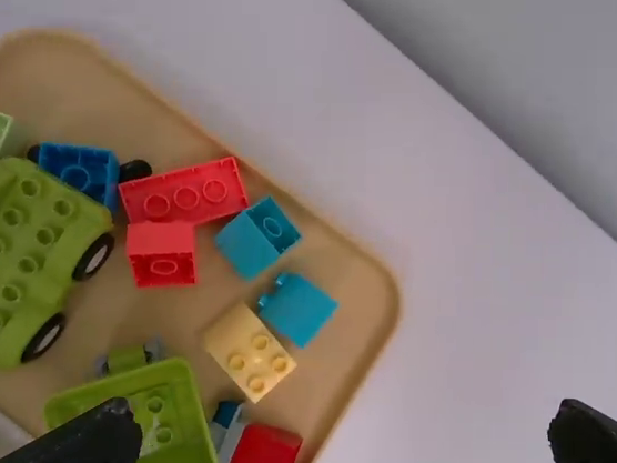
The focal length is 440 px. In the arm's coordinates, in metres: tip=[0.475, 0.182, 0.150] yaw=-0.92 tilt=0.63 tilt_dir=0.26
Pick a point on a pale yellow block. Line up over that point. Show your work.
Pale yellow block: pixel (251, 351)
Going straight down, the gripper lands at: (268, 361)
Gap right in the picture ≈ -0.009 m
Gap up in the picture ≈ 0.006 m
Picture right, in the arm's axes = (cos(yaw), sin(yaw)) = (cos(-0.92), sin(-0.92)) = (0.606, -0.796)
Picture up, in the arm's axes = (-sin(yaw), cos(yaw)) = (0.796, 0.606)
Move = gap right × picture right + gap up × picture up = -0.009 × (0.606, -0.796) + 0.006 × (0.796, 0.606) = (-0.001, 0.011) m
New position = tip + move = (0.475, 0.182) + (-0.001, 0.011) = (0.474, 0.193) m
Distance to move = √((-0.001)² + 0.011²) = 0.011 m
Lined up before moving (within 0.02 m)? 0.011 < 0.02, so yes
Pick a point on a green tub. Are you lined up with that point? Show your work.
Green tub: pixel (181, 451)
Going straight down, the gripper lands at: (268, 361)
Gap right in the picture ≈ -0.044 m
Gap up in the picture ≈ -0.042 m
Picture right, in the arm's axes = (cos(yaw), sin(yaw)) = (cos(-0.92), sin(-0.92)) = (0.606, -0.796)
Picture up, in the arm's axes = (-sin(yaw), cos(yaw)) = (0.796, 0.606)
Move = gap right × picture right + gap up × picture up = -0.044 × (0.606, -0.796) + (-0.042) × (0.796, 0.606) = (-0.060, 0.010) m
New position = tip + move = (0.475, 0.182) + (-0.060, 0.010) = (0.415, 0.192) m
Distance to move = √((-0.060)² + 0.010²) = 0.061 m
Lined up (within 0.02 m)? 0.061 ≥ 0.02, so no
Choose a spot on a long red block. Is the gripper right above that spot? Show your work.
Long red block: pixel (185, 194)
Going straight down, the gripper lands at: (268, 361)
Gap right in the picture ≈ -0.046 m
Gap up in the picture ≈ 0.092 m
Picture right, in the arm's axes = (cos(yaw), sin(yaw)) = (cos(-0.92), sin(-0.92)) = (0.606, -0.796)
Picture up, in the arm's axes = (-sin(yaw), cos(yaw)) = (0.796, 0.606)
Move = gap right × picture right + gap up × picture up = -0.046 × (0.606, -0.796) + 0.092 × (0.796, 0.606) = (0.045, 0.092) m
New position = tip + move = (0.475, 0.182) + (0.045, 0.092) = (0.520, 0.274) m
Distance to move = √(0.045² + 0.092²) = 0.102 m
Lined up (within 0.02 m)? 0.102 ≥ 0.02, so no
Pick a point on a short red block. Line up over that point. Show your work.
Short red block: pixel (160, 251)
Going straight down, the gripper lands at: (268, 361)
Gap right in the picture ≈ -0.055 m
Gap up in the picture ≈ 0.056 m
Picture right, in the arm's axes = (cos(yaw), sin(yaw)) = (cos(-0.92), sin(-0.92)) = (0.606, -0.796)
Picture up, in the arm's axes = (-sin(yaw), cos(yaw)) = (0.796, 0.606)
Move = gap right × picture right + gap up × picture up = -0.055 × (0.606, -0.796) + 0.056 × (0.796, 0.606) = (0.011, 0.078) m
New position = tip + move = (0.475, 0.182) + (0.011, 0.078) = (0.486, 0.260) m
Distance to move = √(0.011² + 0.078²) = 0.079 m
Lined up before moving (within 0.02 m)? 0.079 ≥ 0.02, so no
